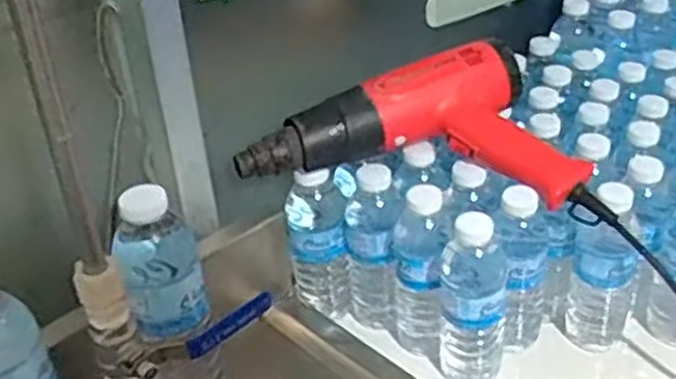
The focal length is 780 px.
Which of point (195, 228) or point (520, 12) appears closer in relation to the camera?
point (195, 228)

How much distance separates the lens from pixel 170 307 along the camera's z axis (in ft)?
1.920

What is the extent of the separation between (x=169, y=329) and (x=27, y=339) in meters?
0.095

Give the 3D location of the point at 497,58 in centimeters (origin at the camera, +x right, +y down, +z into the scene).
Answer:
(14.6, -12.0, 70.1)

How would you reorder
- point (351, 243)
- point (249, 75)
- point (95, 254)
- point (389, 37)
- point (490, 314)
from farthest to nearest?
point (389, 37)
point (249, 75)
point (351, 243)
point (490, 314)
point (95, 254)

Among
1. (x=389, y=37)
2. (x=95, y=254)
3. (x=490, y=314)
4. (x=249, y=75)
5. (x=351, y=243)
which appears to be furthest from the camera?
(x=389, y=37)

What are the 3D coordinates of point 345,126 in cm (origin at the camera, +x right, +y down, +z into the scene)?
(0.8, -5.5, 68.5)

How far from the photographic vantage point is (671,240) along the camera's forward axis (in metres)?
0.693

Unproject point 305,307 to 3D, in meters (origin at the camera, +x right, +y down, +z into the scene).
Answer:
(-0.029, 0.110, 0.750)

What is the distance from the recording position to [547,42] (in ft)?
2.956

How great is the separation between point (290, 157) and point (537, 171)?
210mm

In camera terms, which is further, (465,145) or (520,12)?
(520,12)

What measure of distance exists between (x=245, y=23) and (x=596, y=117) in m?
0.401

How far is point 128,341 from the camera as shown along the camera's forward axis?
53.4 centimetres

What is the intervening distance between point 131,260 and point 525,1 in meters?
0.583

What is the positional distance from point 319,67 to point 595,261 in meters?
0.418

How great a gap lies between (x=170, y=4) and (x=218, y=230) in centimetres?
20.2

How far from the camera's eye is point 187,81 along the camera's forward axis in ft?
2.080

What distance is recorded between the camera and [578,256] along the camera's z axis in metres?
0.679

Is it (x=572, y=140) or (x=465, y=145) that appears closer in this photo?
(x=465, y=145)

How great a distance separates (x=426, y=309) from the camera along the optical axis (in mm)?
731

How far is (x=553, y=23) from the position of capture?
918 millimetres

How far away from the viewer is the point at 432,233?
727mm
